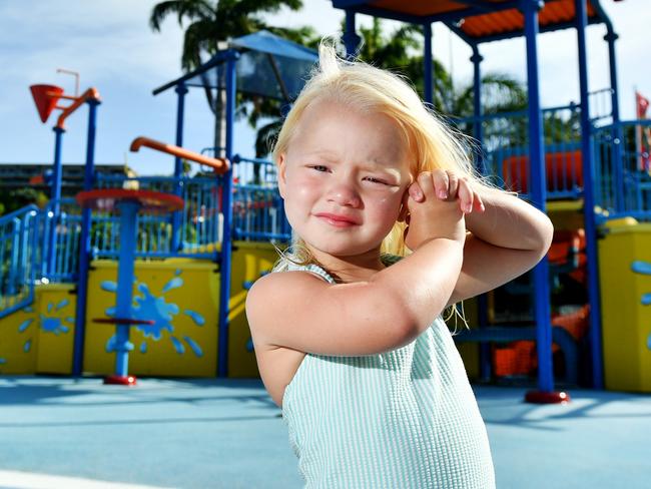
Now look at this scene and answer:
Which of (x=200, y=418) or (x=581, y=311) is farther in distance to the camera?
(x=581, y=311)

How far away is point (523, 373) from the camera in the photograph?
9.51 meters

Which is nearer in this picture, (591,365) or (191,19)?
(591,365)

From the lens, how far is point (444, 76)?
24234 millimetres

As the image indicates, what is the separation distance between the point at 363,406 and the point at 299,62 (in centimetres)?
1097

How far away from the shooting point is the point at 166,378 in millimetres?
8781

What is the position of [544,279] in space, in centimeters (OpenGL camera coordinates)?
(193, -30, -594)

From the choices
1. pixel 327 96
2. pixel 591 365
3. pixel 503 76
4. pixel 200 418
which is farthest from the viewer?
pixel 503 76

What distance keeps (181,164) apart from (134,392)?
5.22m

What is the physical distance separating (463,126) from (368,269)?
13478 millimetres

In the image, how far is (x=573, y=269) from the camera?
8078 millimetres

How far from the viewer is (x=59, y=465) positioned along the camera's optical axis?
10.1 feet

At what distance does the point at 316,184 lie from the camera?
0.98 metres

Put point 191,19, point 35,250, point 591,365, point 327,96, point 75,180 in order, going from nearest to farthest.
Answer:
point 327,96 → point 591,365 → point 35,250 → point 191,19 → point 75,180

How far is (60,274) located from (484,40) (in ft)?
22.2

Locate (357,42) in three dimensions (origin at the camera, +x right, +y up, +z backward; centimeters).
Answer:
(30, 195, -650)

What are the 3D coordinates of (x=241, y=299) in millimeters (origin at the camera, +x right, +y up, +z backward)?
(-1153, -753, -9297)

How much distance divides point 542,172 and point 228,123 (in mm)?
4993

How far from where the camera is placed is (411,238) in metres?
0.98

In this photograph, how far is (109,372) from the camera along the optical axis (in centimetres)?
901

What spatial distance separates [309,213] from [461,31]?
349 inches

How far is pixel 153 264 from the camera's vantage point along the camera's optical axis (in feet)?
30.3
